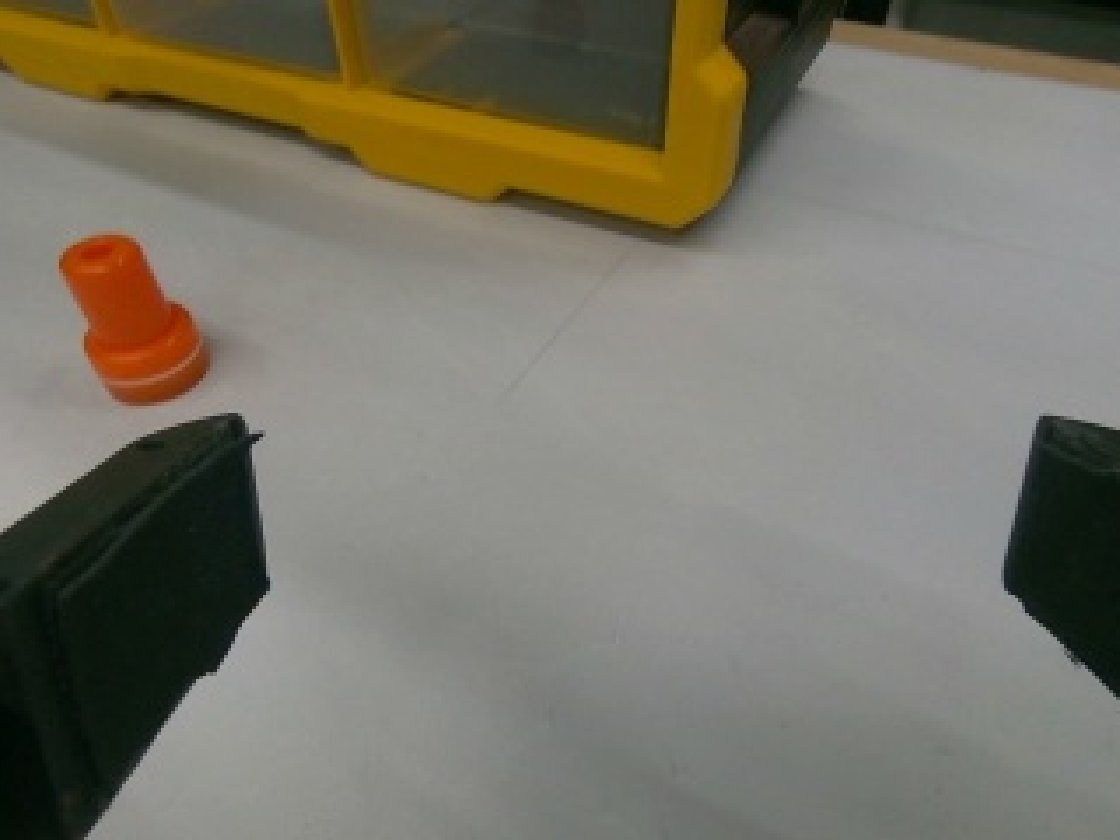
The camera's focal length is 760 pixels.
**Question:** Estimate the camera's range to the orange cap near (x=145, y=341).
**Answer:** 0.18 m

